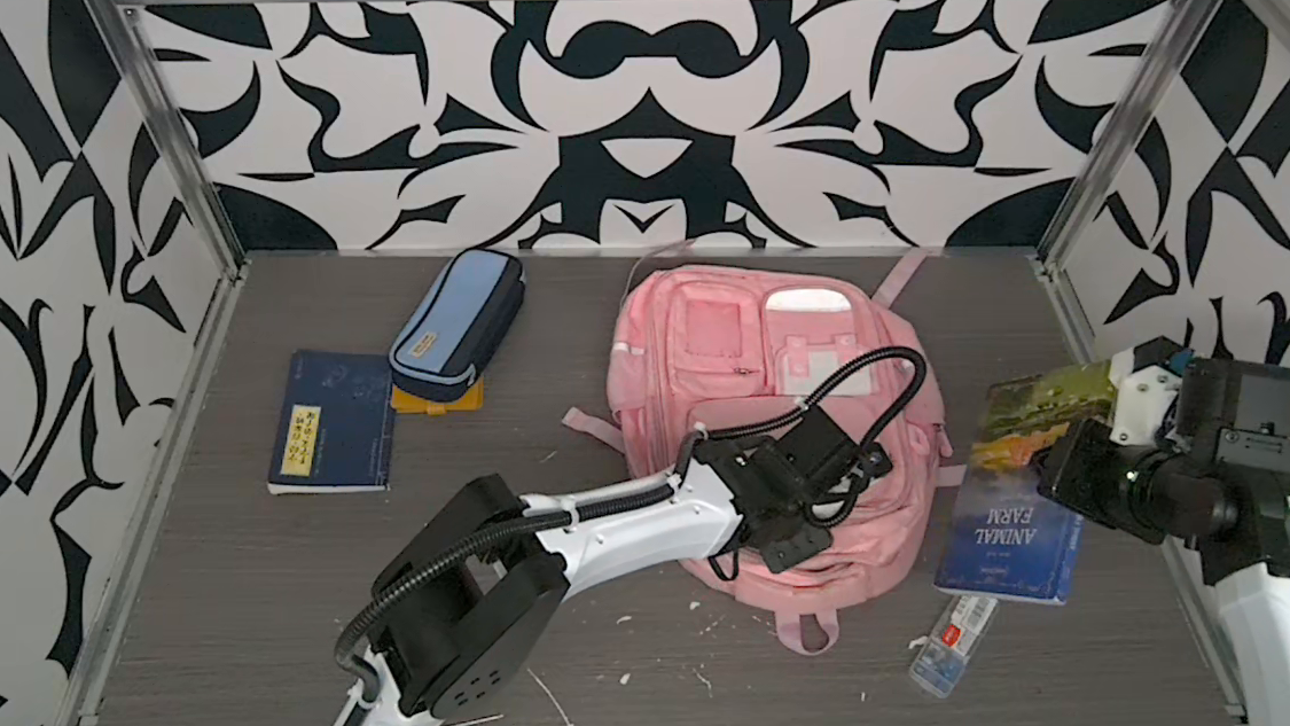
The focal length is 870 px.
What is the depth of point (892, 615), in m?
0.902
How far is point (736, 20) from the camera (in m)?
1.022
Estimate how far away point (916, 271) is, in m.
1.229
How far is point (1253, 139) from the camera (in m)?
0.915
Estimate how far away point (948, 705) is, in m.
0.848
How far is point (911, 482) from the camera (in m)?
0.933
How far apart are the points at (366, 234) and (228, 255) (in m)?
0.198
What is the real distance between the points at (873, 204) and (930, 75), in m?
0.210
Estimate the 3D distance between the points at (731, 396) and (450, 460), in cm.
34.4
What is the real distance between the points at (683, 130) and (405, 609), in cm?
79.2
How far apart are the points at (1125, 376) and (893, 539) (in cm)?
29.7
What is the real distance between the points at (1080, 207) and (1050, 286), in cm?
12.5
